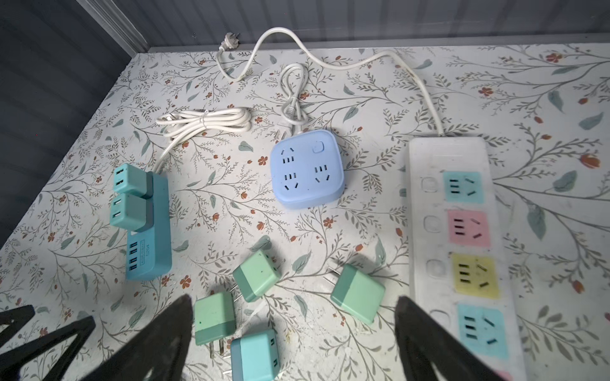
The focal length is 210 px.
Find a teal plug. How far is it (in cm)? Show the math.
Location: (257, 275)
Opposite edges: (239, 288), (272, 263)
Span in pixels = sqrt((272 - 239)**2 + (288 - 263)**2) = 41 px
Actual span ~ 4.8 cm
Depth = focal length * actual span / span in pixels = 210 * 4.8 / 41 = 24.6 cm
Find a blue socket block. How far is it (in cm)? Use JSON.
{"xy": [479, 320], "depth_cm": 18.7}
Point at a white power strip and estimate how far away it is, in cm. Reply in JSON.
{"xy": [460, 282], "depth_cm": 20.0}
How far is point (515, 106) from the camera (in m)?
0.276
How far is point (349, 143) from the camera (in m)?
0.320
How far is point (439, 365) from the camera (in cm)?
6.5
